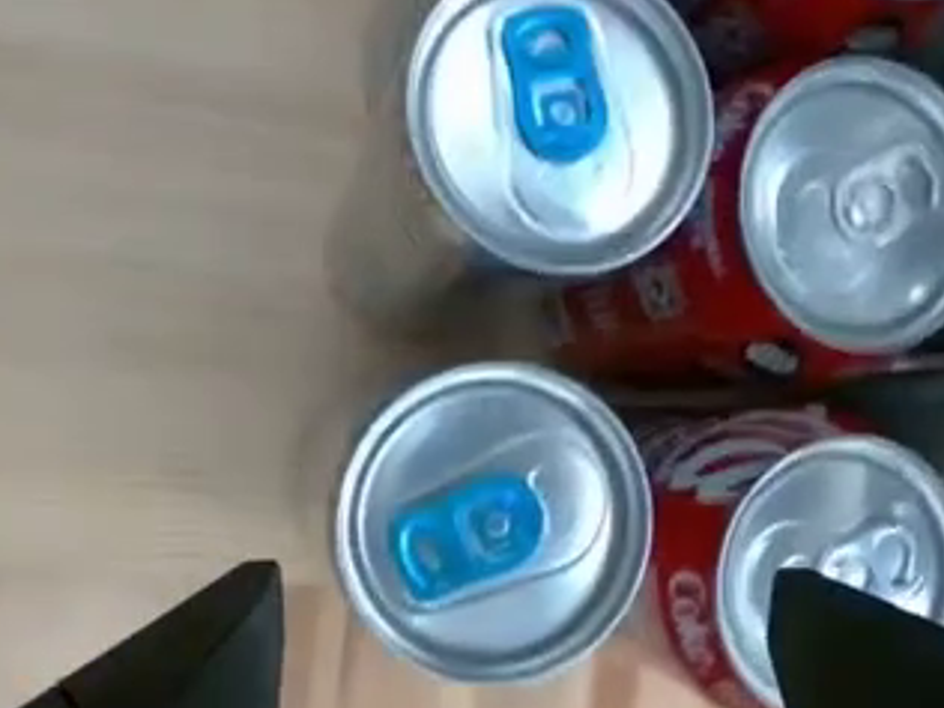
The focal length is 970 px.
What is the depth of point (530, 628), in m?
0.158
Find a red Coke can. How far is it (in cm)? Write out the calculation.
Position in the image: (811, 276)
Edges: (766, 374), (773, 69)
Span in the image = sqrt((773 - 766)**2 + (374 - 69)**2) = 305 px
Actual span ~ 5.7 cm
Depth = focal length * actual span / span in the image = 970 * 5.7 / 305 = 18.1 cm
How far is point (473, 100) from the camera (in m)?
0.153
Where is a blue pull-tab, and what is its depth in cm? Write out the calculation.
Position in the image: (557, 94)
Edges: (539, 6), (570, 158)
Span in the image = sqrt((570 - 539)**2 + (158 - 6)**2) = 155 px
Actual span ~ 2.4 cm
Depth = focal length * actual span / span in the image = 970 * 2.4 / 155 = 15.0 cm
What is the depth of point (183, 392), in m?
0.273
